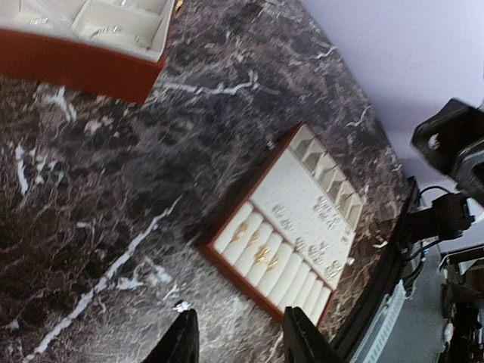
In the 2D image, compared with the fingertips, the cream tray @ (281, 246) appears higher.
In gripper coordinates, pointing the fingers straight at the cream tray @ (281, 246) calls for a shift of 4.0 centimetres right and 6.5 centimetres down.
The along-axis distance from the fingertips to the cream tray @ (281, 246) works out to 13.1 centimetres.
